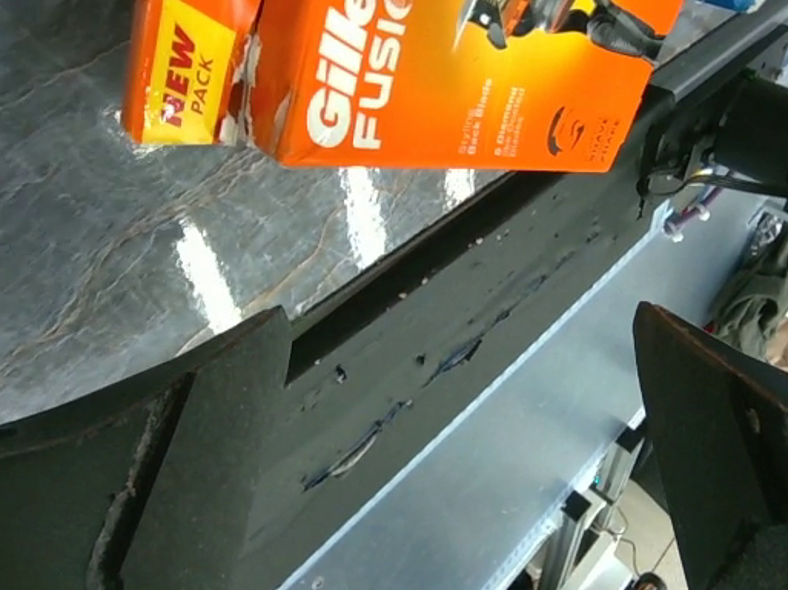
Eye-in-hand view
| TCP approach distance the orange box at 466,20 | 2.5 in |
